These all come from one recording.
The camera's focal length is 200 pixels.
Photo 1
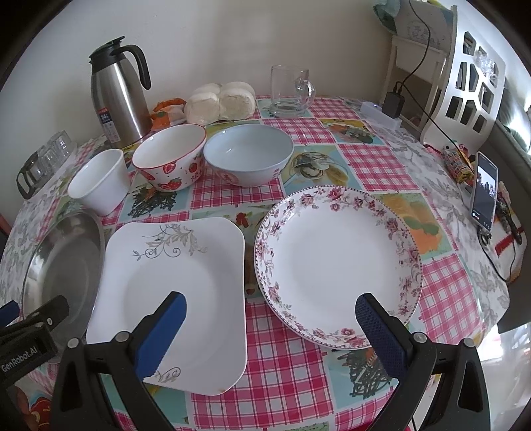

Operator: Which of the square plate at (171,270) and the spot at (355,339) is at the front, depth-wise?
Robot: spot at (355,339)
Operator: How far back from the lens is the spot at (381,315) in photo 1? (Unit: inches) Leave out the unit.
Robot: 3.0
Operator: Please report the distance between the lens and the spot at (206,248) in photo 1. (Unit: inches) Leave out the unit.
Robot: 7.9
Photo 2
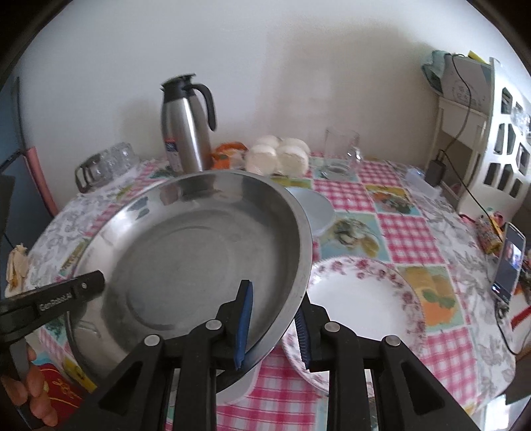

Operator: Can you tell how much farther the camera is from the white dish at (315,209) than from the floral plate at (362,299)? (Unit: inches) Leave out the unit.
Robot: 3.1
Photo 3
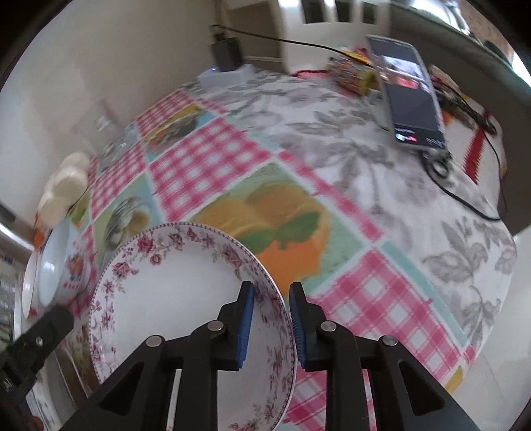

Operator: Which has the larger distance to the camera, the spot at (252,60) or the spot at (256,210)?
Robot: spot at (252,60)
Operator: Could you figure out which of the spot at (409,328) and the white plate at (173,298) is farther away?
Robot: white plate at (173,298)
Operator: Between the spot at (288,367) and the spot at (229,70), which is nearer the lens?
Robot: spot at (288,367)
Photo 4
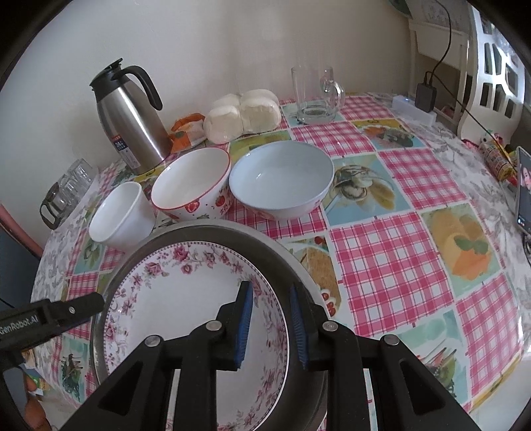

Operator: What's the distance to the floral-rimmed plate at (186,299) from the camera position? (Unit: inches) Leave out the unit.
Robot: 7.0
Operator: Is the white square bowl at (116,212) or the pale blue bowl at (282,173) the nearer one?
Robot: pale blue bowl
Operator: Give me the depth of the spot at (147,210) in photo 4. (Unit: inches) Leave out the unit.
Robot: 10.2
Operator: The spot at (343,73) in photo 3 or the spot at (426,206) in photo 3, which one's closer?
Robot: spot at (426,206) in photo 3
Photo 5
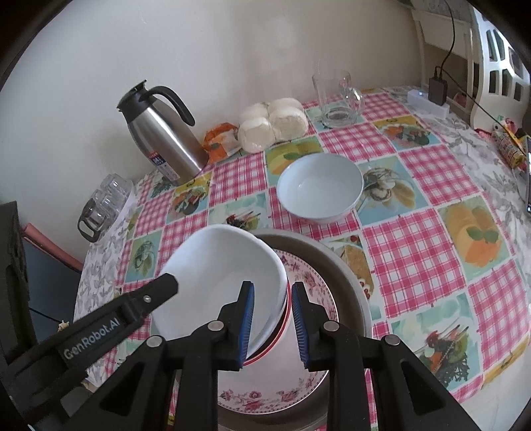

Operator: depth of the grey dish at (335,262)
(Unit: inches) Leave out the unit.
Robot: 7.3
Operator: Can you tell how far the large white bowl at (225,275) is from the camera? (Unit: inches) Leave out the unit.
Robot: 6.8
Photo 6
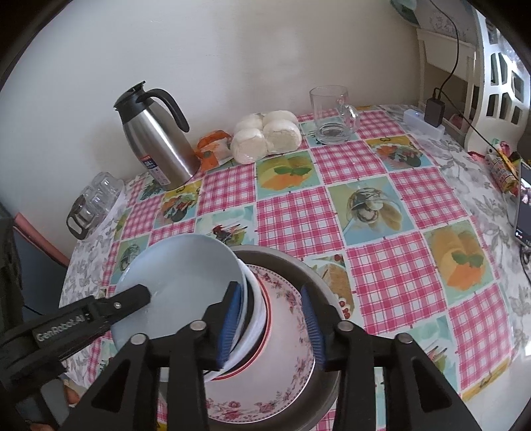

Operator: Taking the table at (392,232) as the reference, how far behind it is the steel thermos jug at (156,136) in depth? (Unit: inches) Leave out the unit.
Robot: 4.1
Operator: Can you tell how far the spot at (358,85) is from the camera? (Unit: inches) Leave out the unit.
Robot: 17.4
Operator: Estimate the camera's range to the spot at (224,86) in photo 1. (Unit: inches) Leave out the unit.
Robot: 14.0
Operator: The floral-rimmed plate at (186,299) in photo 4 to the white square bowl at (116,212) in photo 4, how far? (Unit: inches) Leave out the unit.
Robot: 9.2
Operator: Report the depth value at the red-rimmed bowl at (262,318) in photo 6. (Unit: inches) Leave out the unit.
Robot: 5.0
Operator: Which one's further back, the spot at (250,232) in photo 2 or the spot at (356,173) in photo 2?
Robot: spot at (356,173) in photo 2
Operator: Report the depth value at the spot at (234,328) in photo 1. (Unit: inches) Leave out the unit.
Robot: 6.0
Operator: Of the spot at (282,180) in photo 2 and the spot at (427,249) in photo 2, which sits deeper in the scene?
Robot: spot at (282,180) in photo 2
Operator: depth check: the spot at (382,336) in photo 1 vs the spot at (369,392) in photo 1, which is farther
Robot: spot at (369,392) in photo 1
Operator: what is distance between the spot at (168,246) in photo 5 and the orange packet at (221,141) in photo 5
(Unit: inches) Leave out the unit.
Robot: 10.2
